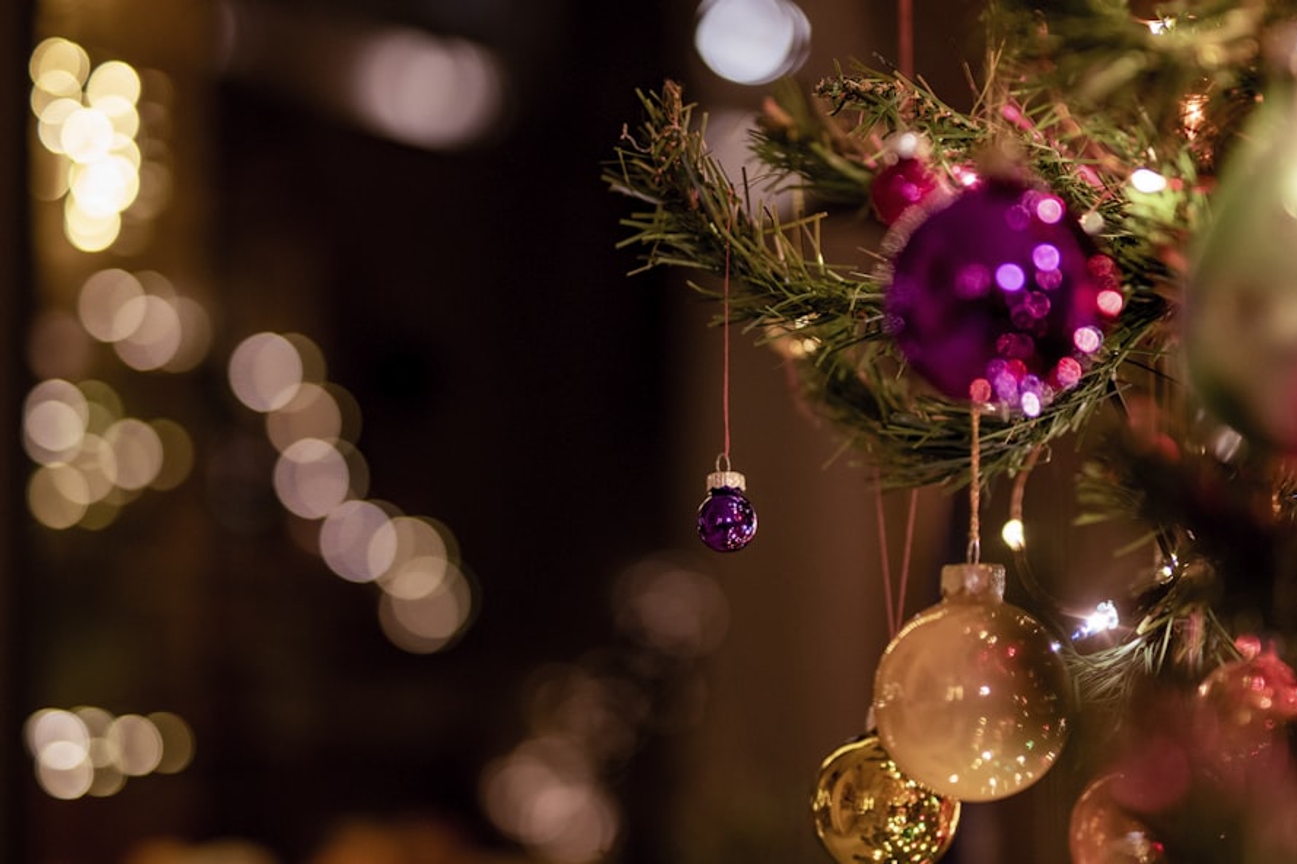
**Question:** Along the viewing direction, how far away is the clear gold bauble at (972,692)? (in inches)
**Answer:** 24.1 in, roughly.

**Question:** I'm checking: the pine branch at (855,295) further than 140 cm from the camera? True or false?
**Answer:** False

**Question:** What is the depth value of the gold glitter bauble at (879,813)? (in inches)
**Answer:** About 26.9 in from the camera.

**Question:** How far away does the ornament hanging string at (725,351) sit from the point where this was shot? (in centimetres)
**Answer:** Estimated at 65.9 cm.

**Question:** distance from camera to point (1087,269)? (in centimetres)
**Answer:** Close to 60.5 cm.

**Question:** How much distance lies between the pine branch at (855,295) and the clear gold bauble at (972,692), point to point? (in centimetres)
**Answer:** I'd say 13.5 cm.

